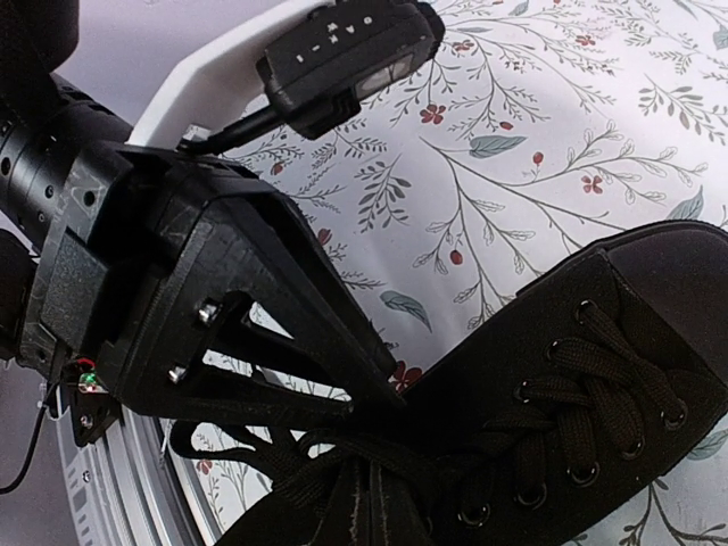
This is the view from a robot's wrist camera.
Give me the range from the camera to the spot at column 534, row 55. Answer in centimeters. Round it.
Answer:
Looks like 22 centimeters.
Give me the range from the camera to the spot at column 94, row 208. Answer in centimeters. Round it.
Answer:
Looks like 6 centimeters.
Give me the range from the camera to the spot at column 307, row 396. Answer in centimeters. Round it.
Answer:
Looks like 11 centimeters.
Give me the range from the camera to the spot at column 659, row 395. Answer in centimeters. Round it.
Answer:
Looks like 8 centimeters.
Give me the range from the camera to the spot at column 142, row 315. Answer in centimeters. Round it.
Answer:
Looks like 8 centimeters.
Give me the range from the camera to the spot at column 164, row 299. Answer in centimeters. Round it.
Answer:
Looks like 8 centimeters.
